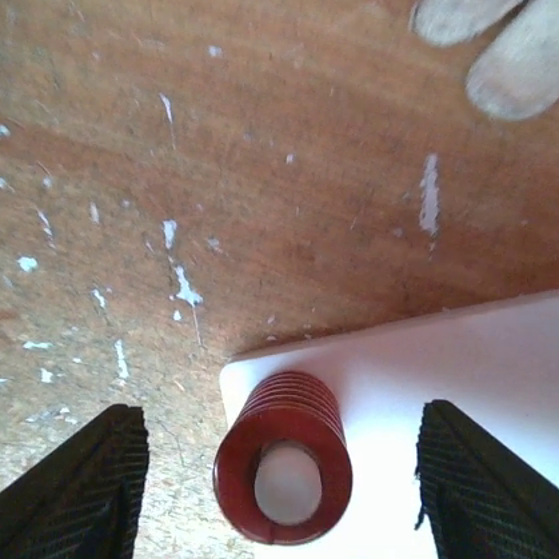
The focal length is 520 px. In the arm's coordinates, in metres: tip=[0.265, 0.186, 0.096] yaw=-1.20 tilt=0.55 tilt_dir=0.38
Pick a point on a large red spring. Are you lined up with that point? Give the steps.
Large red spring: at (280, 463)
Where the gripper would land: (284, 409)
Offset right in the picture ≈ 0.000 m
Offset up in the picture ≈ -0.009 m
Picture right, in the arm's axes = (cos(yaw), sin(yaw)) = (cos(-1.20), sin(-1.20)) = (0.362, -0.932)
Picture up, in the arm's axes = (-sin(yaw), cos(yaw)) = (0.932, 0.362)
Move = offset right × picture right + offset up × picture up = 0.000 × (0.362, -0.932) + (-0.009) × (0.932, 0.362) = (-0.008, -0.003) m
New position = tip + move = (0.265, 0.186) + (-0.008, -0.003) = (0.257, 0.183) m
Length of the move = √((-0.008)² + (-0.003)²) = 0.009 m
Lined up (within 0.02 m)? 0.009 < 0.02, so yes
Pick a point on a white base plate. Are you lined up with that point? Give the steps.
White base plate: at (536, 367)
Where the gripper would land: (284, 409)
Offset right in the picture ≈ 0.078 m
Offset up in the picture ≈ 0.001 m
Picture right, in the arm's axes = (cos(yaw), sin(yaw)) = (cos(-1.20), sin(-1.20)) = (0.362, -0.932)
Picture up, in the arm's axes = (-sin(yaw), cos(yaw)) = (0.932, 0.362)
Move = offset right × picture right + offset up × picture up = 0.078 × (0.362, -0.932) + 0.001 × (0.932, 0.362) = (0.029, -0.072) m
New position = tip + move = (0.265, 0.186) + (0.029, -0.072) = (0.294, 0.114) m
Length of the move = √(0.029² + (-0.072)²) = 0.078 m
Lined up (within 0.02 m)? 0.078 ≥ 0.02, so no
